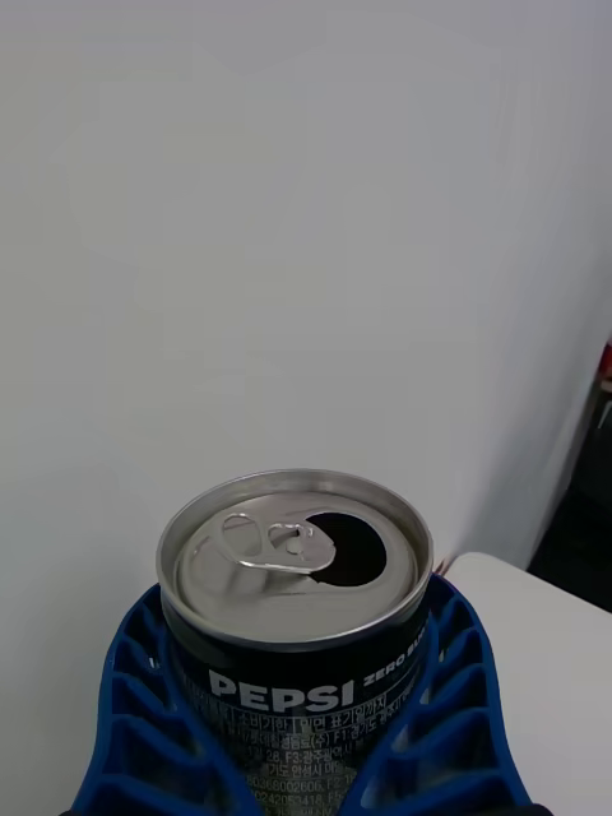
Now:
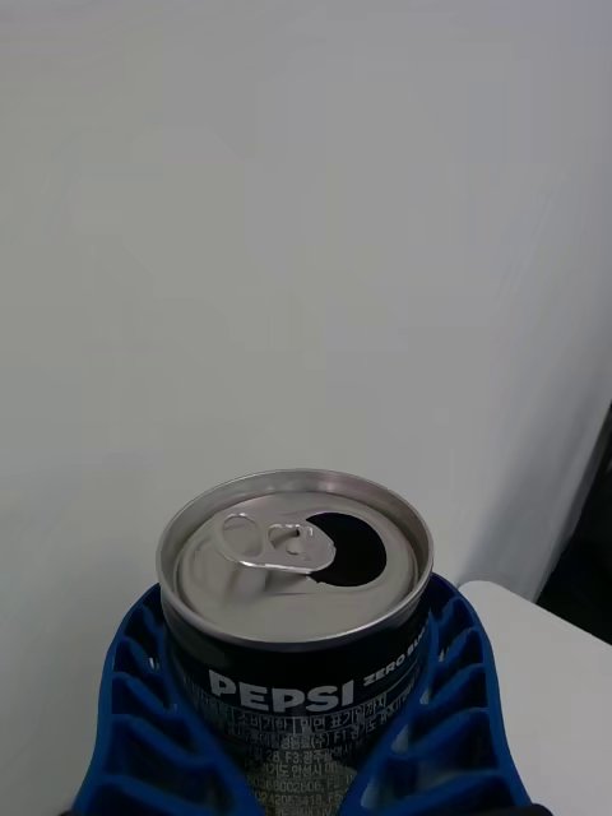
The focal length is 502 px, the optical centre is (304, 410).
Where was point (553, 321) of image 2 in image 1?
[531, 316]
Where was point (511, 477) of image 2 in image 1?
[498, 458]
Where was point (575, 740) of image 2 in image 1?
[556, 690]
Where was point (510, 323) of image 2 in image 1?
[488, 329]
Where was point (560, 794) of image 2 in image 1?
[542, 736]
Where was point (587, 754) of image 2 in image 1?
[566, 701]
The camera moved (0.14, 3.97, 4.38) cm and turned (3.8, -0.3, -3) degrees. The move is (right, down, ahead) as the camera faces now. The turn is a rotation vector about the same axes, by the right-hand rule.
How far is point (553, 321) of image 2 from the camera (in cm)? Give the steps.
Same point in image 1: (531, 316)
Lens distortion: small
Corrected for the turn = (531, 316) rotated by (-3.8, 0.3, 3) degrees = (536, 362)
Disparity in y = 362 - 321 = 41 px
Pixels from centre = 362 - 410 = -48 px
Depth = (focal length × move down - pixels from centre × move ahead) / disparity = (502 × 3.97 - (-48) × 4.38) / 41 = (1992.94 - (-210.24)) / 41 = 2203.18 / 41 = 53.7 cm
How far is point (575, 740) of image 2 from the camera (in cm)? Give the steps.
Same point in image 1: (556, 690)
Lens distortion: small
Corrected for the turn = (556, 690) rotated by (-3.8, 0.3, 3) degrees = (553, 750)
Disparity in x = 553 - 575 = -22 px
Pixels from centre = 553 - 304 = 249 px
Depth = (focal length × move right - pixels from centre × move ahead) / disparity = (502 × 0.14 - 249 × 4.38) / (-22) = (70.28 - 1090.62) / (-22) = -1020.34 / (-22) = 46.4 cm
